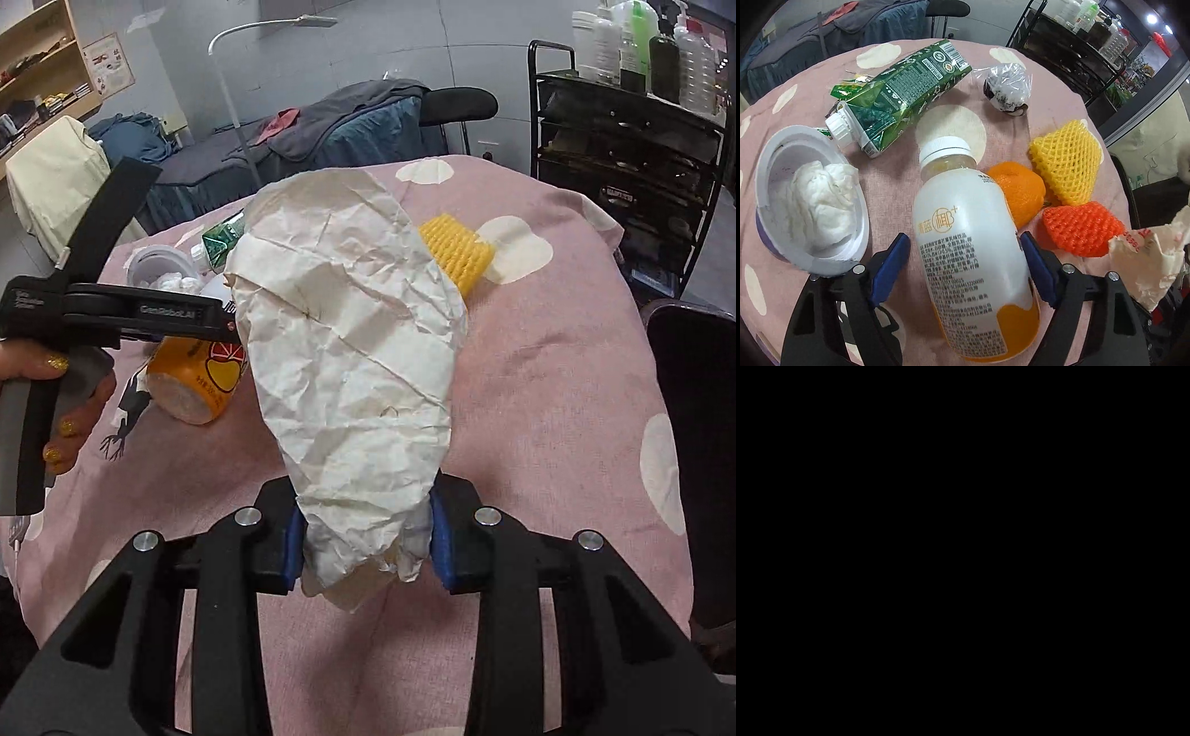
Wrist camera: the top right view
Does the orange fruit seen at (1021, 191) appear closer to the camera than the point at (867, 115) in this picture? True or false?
false
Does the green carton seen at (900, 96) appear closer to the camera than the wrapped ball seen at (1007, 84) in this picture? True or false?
true
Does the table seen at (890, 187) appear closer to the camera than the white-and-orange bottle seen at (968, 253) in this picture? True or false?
false
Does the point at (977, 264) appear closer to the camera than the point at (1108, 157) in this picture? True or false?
true
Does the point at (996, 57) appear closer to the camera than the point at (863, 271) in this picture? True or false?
false
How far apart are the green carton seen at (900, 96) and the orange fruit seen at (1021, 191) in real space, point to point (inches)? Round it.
4
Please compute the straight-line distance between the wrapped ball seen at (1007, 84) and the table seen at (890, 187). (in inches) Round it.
5
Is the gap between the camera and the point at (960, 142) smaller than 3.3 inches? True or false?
false
